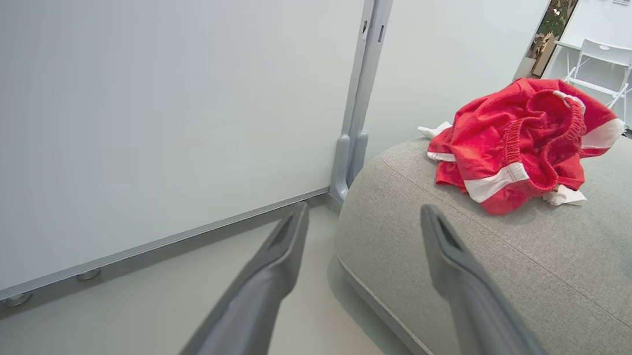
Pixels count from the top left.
### Width across the clothing located at 517,141, please.
(A) 32cm
(B) 17cm
B

### what's the real distance the clothing located at 517,141 to the grey seat located at 604,267
(A) 71cm
(B) 35cm
(C) 8cm
(D) 17cm
D

